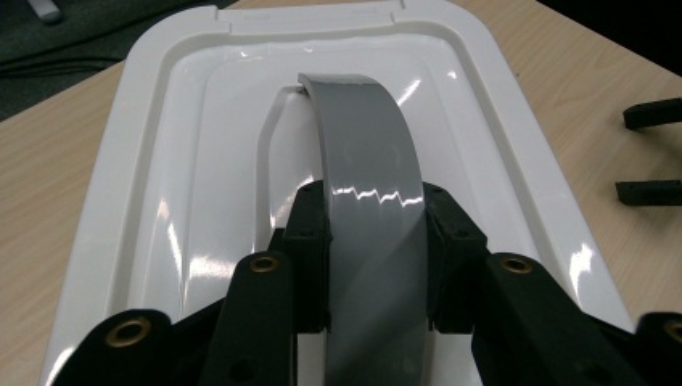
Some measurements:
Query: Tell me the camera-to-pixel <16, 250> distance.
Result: 25.7 centimeters
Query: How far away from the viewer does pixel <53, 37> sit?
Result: 125.0 centimeters
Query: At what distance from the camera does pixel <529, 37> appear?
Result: 40.1 centimeters
